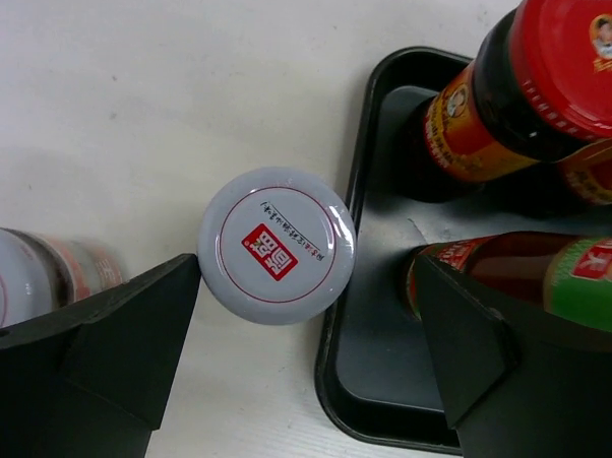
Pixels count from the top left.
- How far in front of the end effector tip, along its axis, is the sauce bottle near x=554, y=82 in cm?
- 3.7 centimetres
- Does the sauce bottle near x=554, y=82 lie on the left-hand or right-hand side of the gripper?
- right
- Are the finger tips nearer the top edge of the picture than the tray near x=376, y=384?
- yes
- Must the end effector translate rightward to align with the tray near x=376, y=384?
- yes
